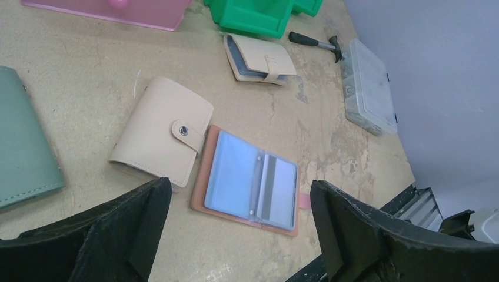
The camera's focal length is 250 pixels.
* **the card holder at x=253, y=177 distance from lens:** 32.6 centimetres
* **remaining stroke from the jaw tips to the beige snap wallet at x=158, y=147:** 7.7 centimetres
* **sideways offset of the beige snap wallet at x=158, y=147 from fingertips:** left by 8.2 centimetres
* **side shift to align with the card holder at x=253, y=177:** right by 0.9 centimetres
